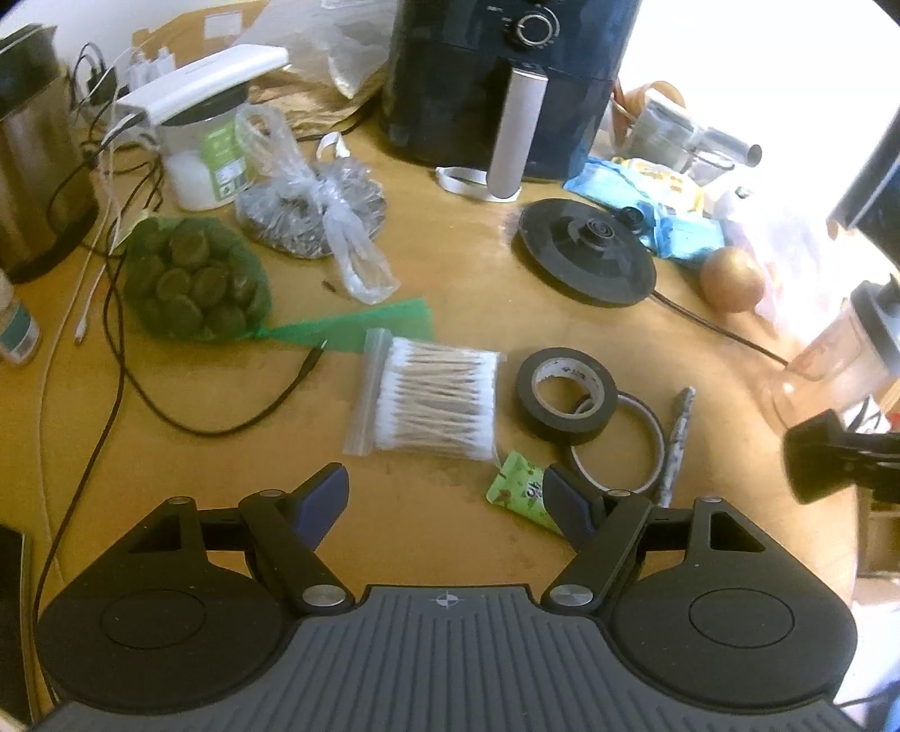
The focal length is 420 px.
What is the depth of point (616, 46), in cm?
30.1
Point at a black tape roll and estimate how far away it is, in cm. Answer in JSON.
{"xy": [566, 394], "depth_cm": 30.2}
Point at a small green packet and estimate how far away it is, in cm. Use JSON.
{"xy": [523, 490], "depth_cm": 24.8}
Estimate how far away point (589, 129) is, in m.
0.402
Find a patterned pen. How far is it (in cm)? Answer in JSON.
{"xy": [678, 440], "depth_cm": 28.5}
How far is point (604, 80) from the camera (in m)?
0.339
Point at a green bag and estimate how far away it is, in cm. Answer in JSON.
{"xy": [194, 279], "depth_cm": 25.5}
